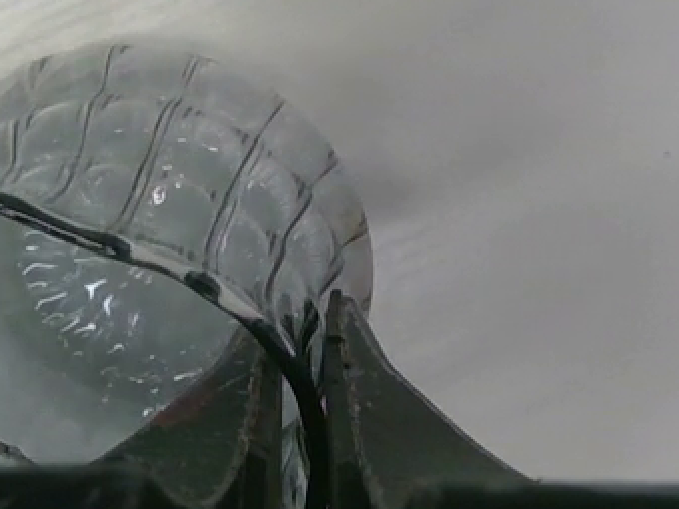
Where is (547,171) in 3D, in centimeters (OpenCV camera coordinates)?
(5.3, -2.1, 19.9)

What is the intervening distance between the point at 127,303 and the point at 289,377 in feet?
0.275

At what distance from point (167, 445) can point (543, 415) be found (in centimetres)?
16.6

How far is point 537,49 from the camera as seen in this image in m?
0.188

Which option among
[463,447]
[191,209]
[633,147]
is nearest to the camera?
[463,447]

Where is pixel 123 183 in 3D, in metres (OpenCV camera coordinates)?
(-0.048, -0.016, 0.172)

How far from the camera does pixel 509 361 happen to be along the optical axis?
8.63 inches

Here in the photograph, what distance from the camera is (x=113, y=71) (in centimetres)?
18.2

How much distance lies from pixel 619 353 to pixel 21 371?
15.5 centimetres

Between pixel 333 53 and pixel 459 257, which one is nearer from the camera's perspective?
pixel 333 53

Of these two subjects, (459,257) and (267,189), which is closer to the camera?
(267,189)

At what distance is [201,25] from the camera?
18.1cm

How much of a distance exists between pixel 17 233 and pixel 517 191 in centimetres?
12.1

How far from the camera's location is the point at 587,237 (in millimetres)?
207

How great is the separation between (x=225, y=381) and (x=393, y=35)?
0.366ft

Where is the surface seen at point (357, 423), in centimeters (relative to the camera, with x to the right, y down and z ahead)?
(0.2, 1.8, 8.7)

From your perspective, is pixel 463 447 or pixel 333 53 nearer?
pixel 463 447

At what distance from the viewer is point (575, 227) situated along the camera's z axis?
0.206m

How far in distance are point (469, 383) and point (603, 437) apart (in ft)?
0.147

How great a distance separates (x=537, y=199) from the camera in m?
0.202

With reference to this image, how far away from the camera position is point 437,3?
0.182 meters

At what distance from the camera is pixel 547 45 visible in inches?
7.39

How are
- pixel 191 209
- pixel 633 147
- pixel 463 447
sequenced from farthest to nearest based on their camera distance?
pixel 633 147, pixel 191 209, pixel 463 447
